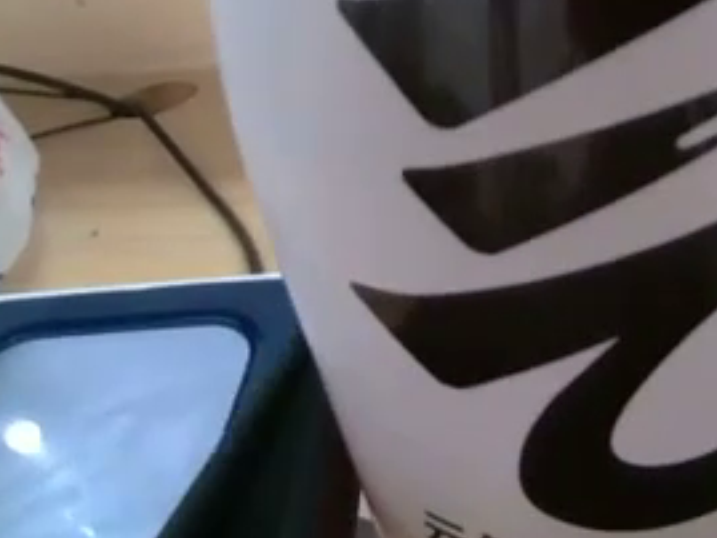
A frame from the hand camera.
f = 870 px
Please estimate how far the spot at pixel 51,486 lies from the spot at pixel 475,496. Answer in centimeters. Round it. 12
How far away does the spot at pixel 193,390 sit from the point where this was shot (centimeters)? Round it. 18
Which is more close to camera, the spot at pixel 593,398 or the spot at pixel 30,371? spot at pixel 593,398
